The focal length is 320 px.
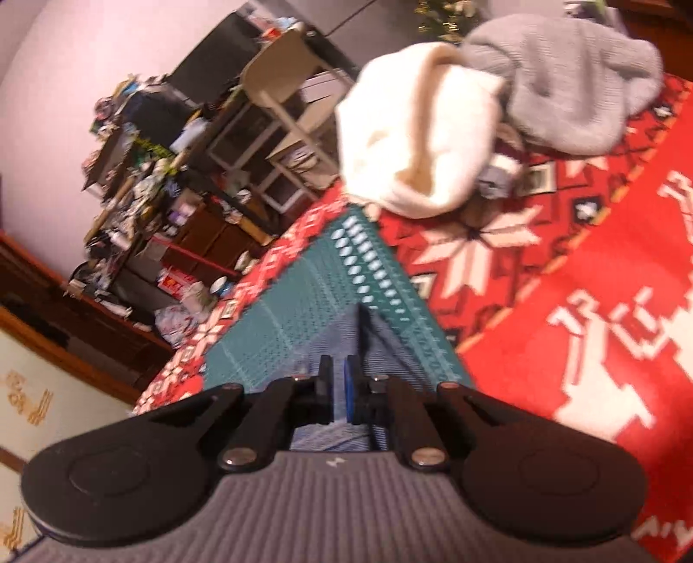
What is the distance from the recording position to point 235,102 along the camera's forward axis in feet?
4.466

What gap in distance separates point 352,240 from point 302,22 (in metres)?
1.460

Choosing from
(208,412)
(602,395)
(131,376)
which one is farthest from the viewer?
(131,376)

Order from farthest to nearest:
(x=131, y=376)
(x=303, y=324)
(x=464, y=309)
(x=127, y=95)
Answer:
(x=131, y=376) > (x=127, y=95) > (x=303, y=324) > (x=464, y=309)

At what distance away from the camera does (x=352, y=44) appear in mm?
1205

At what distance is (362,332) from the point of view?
0.675ft

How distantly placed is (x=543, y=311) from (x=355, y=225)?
0.215 meters

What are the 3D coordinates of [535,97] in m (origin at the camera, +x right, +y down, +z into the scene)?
(0.142, -0.133, 0.166)

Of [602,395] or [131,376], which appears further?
[131,376]

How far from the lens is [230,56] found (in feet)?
4.919

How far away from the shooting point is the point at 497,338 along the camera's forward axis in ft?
0.526

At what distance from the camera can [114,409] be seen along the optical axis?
1.492 meters

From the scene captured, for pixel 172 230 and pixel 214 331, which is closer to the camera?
pixel 214 331

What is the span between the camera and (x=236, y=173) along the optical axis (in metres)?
1.784

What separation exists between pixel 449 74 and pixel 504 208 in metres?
0.103

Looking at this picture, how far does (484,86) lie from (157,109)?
5.624ft

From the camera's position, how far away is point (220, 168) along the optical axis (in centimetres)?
179.5

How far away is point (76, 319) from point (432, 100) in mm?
3071

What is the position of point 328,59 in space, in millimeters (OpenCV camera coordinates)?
(-30, -1108, 1301)

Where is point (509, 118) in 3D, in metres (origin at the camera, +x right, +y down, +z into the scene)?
(0.125, -0.119, 0.184)

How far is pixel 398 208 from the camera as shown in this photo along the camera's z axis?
0.229 metres

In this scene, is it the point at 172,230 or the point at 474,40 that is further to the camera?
the point at 172,230

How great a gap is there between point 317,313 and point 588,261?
0.225 metres
